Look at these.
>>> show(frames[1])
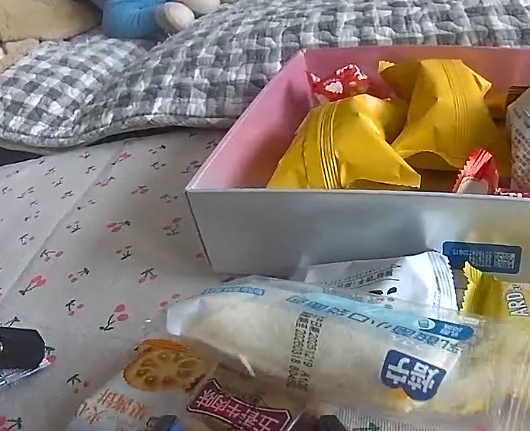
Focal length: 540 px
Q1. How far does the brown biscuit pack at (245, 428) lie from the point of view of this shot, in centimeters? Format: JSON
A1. {"result_cm": 15.3}

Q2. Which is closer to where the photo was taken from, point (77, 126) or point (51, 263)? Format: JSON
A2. {"result": "point (51, 263)"}

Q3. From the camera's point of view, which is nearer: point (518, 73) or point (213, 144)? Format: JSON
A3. {"result": "point (518, 73)"}

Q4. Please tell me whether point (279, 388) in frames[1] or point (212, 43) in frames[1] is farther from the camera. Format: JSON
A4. {"result": "point (212, 43) in frames[1]"}

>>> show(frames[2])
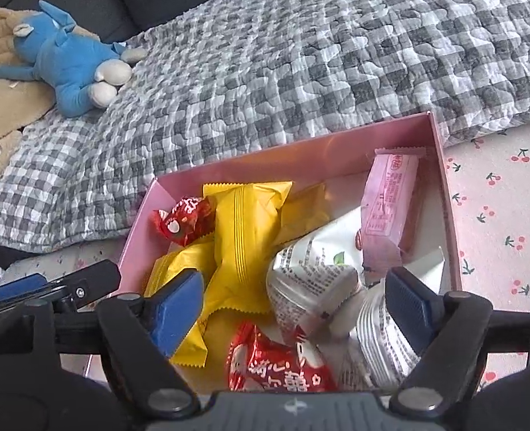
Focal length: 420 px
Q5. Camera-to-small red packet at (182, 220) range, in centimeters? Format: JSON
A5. {"result_cm": 34.8}

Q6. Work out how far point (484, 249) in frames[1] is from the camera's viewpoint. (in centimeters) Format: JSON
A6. {"result_cm": 19.9}

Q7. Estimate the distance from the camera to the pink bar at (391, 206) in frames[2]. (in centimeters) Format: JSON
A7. {"result_cm": 26.8}

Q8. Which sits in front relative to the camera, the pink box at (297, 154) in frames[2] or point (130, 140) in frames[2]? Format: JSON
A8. {"result": "pink box at (297, 154) in frames[2]"}

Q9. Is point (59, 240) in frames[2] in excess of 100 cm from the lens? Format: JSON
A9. {"result": false}

